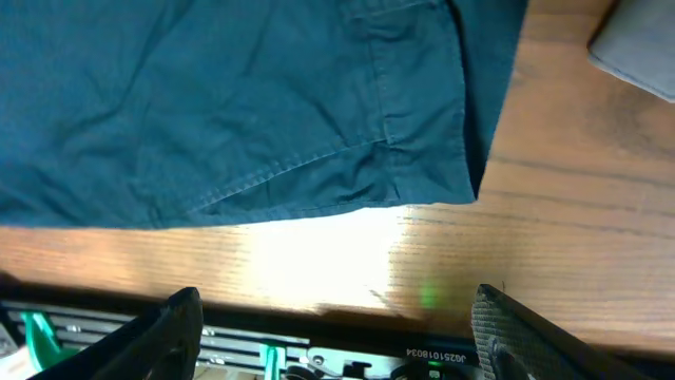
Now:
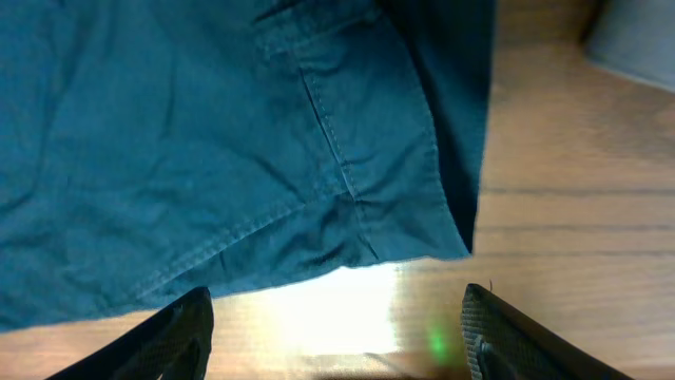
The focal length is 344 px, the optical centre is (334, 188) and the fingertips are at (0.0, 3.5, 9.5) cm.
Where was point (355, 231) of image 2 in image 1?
[386, 173]
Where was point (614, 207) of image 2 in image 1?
[593, 187]
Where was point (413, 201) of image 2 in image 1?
[438, 151]
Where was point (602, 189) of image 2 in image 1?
[586, 170]
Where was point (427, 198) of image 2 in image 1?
[449, 150]
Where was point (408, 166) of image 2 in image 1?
[439, 123]
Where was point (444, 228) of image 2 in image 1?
[459, 176]
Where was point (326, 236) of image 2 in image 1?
[359, 177]
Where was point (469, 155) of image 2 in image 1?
[485, 126]
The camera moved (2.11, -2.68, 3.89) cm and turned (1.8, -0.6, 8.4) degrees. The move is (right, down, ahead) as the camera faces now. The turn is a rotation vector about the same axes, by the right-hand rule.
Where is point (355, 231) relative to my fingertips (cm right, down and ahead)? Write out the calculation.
Same point in image 1: (386, 173)
Lens distortion: small
With the camera's turn undone = (386, 173) rotated by (-1.8, 0.6, -8.4) degrees = (388, 176)
Parallax in y = 176 - 231 = -55 px
Pixels from centre = 176 - 188 = -12 px
Depth = (focal length * move down - pixels from centre * move ahead) / parallax = (344 * (-2.68) - (-12) * 3.89) / (-55) = (-921.92 - (-46.68)) / (-55) = -875.24 / (-55) = 15.9 cm
Right of the camera = (x - centre x) * depth / focal length = (355 - 334) * 15.9 / 344 = 1.0 cm
Down from the camera = (y - centre y) * depth / focal length = (231 - 188) * 15.9 / 344 = 2.0 cm
From the fingertips = (right, down, depth) - fingertips = (1.0, 2.0, 15.9) - (0.0, 3.5, 9.5) = (1.0, -1.5, 6.4) cm
Between the fingers? no
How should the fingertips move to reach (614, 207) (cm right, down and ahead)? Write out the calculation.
Same point in image 1: (593, 187)
Lens distortion: small
With the camera's turn undone = (593, 187) rotated by (-1.8, 0.6, -8.4) degrees = (596, 159)
Parallax in y = 159 - 207 = -48 px
Pixels from centre = 159 - 188 = -29 px
Depth = (focal length * move down - pixels from centre * move ahead) / parallax = (344 * (-2.68) - (-29) * 3.89) / (-48) = (-921.92 - (-112.81)) / (-48) = -809.11 / (-48) = 16.9 cm
Right of the camera: about 14.0 cm
Down from the camera: about 0.9 cm
From the fingertips = (right, down, depth) - fingertips = (14.0, 0.9, 16.9) - (0.0, 3.5, 9.5) = (14.0, -2.6, 7.4) cm
Between the fingers? no
